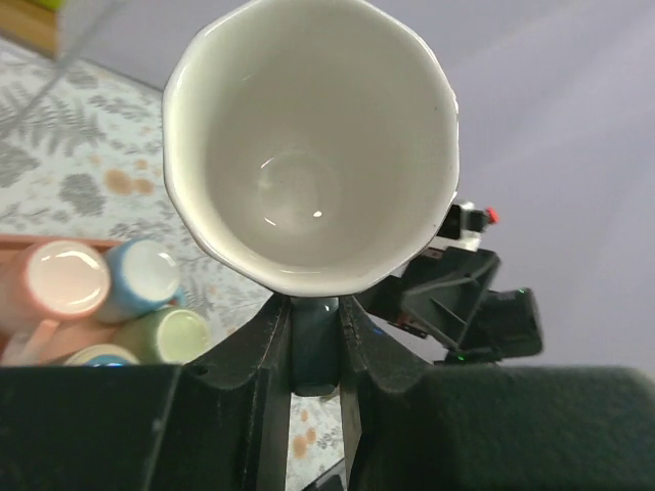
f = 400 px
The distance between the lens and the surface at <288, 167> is 154 mm.
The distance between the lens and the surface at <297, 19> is 117 mm.
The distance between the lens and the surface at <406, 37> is 114 mm.
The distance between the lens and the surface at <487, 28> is 808 mm.
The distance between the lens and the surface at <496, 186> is 811 mm.
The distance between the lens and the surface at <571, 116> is 740 mm.
